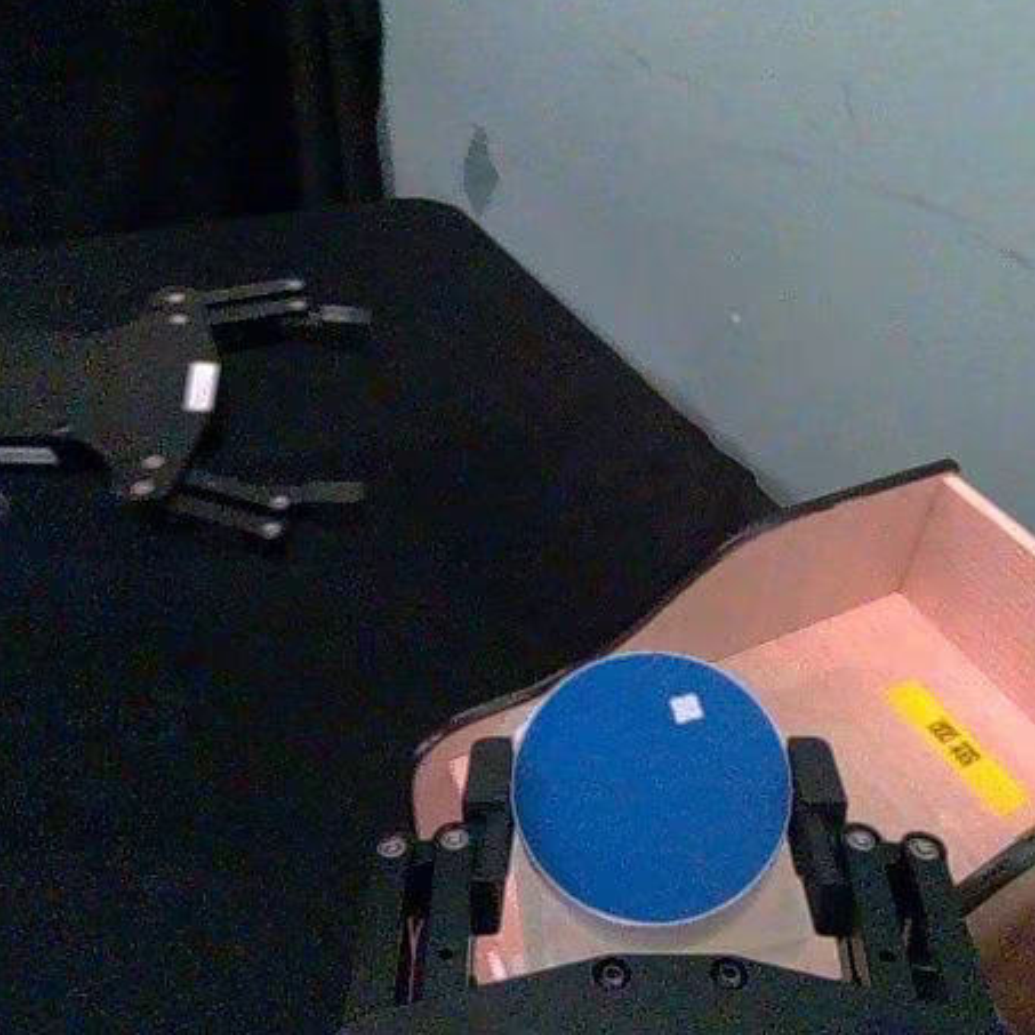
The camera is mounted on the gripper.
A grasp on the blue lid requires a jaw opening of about 4.7 cm.
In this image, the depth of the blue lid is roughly 15.0 cm.
